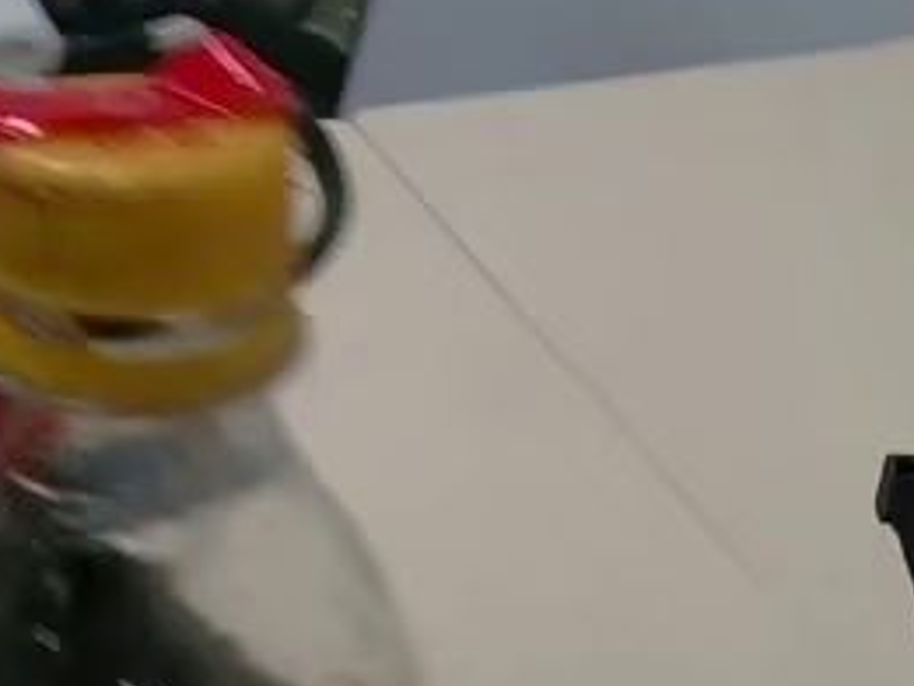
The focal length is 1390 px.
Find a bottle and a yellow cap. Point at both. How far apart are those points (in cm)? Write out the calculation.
Bottle: pixel (145, 355), depth ≈ 10.9 cm
Yellow cap: pixel (127, 250), depth ≈ 10.4 cm
Offset across the image ≈ 0.8 cm
Depth offset = 10.9 - 10.4 = 0.5 cm
Straight-line distance = sqrt(offset across the image^2 + depth offset^2) = sqrt(0.8^2 + 0.5^2) = 0.9 cm
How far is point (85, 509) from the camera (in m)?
0.120
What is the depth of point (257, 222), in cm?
10.8
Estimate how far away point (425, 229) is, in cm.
59.5
